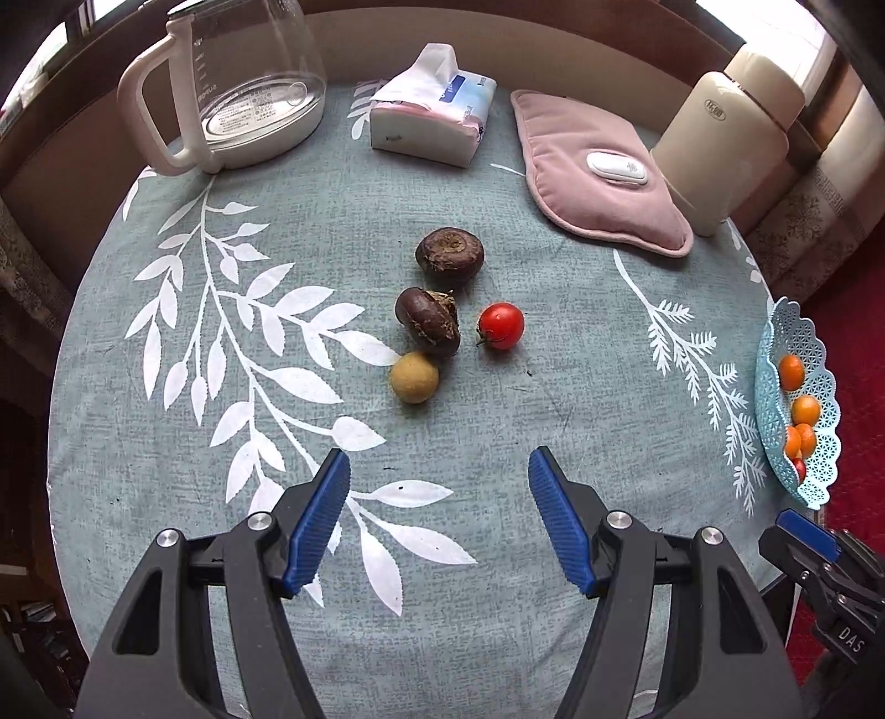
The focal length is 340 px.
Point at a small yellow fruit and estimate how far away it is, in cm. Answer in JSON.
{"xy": [413, 375], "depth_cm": 17.4}
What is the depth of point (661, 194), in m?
0.235
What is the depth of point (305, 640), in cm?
13.2
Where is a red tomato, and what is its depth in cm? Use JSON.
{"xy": [502, 323], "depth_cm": 19.0}
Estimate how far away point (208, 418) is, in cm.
16.9
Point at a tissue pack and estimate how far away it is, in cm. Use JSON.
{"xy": [431, 113], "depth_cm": 21.9}
